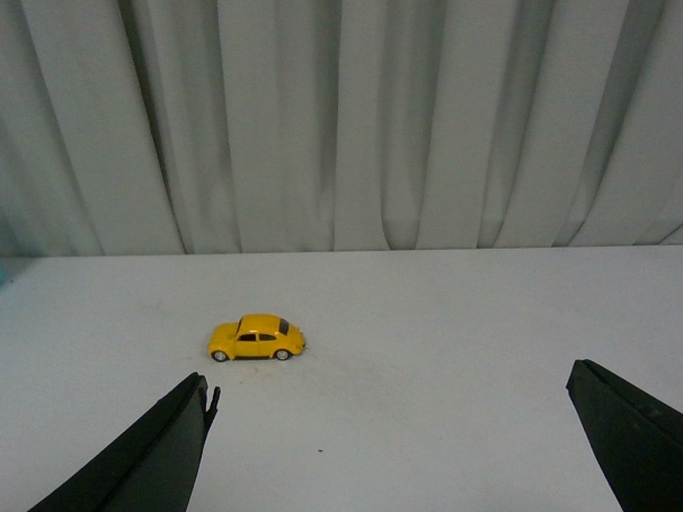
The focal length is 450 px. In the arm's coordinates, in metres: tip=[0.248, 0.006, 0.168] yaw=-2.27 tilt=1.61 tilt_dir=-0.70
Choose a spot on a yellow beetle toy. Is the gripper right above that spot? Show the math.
Yellow beetle toy: at (257, 339)
Spot straight below the gripper: below the image
Gap right in the image ≈ -0.092 m
Gap up in the image ≈ 0.300 m
Image right, in the arm's axes = (cos(yaw), sin(yaw)) = (cos(-2.27), sin(-2.27)) = (-0.644, -0.765)
Image up, in the arm's axes = (-sin(yaw), cos(yaw)) = (0.765, -0.644)
Move = gap right * image right + gap up * image up = -0.092 * (-0.644, -0.765) + 0.300 * (0.765, -0.644) = (0.289, -0.123) m
Goal = tip + move = (0.248, 0.006) + (0.289, -0.123) = (0.537, -0.117) m
Distance to move = sqrt(0.289^2 + (-0.123)^2) = 0.314 m
Lined up (within 0.02 m)? 0.314 >= 0.02, so no
